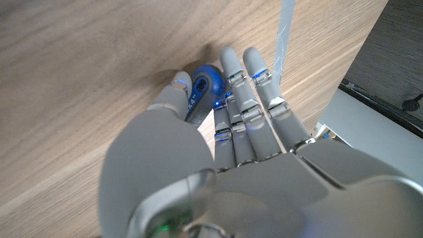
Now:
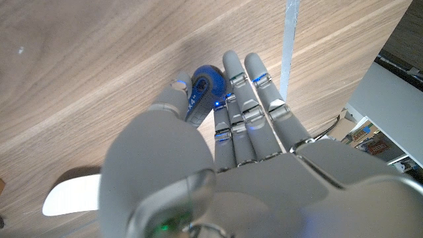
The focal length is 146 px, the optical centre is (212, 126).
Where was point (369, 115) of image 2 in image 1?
[326, 123]
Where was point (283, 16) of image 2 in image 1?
[271, 68]
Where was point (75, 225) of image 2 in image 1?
out of view
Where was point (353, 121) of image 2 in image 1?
[315, 129]
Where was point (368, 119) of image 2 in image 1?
[326, 127]
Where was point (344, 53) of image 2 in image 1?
[316, 89]
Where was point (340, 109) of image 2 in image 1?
[313, 128]
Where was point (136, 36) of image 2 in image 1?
[124, 104]
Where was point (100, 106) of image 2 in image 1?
[72, 182]
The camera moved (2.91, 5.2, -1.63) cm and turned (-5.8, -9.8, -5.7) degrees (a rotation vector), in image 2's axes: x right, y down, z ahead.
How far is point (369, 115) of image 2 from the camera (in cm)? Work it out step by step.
Same point in image 1: (326, 123)
Lens distortion: small
Corrected for the turn = (326, 123) rotated by (5.8, 9.8, 5.7) degrees = (374, 121)
Shift in y = 121 - 115 = 6 px, too small to triangulate
Estimated depth ~ 130.7 cm
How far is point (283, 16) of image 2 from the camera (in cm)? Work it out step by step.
Same point in image 1: (271, 68)
Lens distortion: small, but non-square pixels can throw off triangulation
Estimated depth ~ 19.6 cm
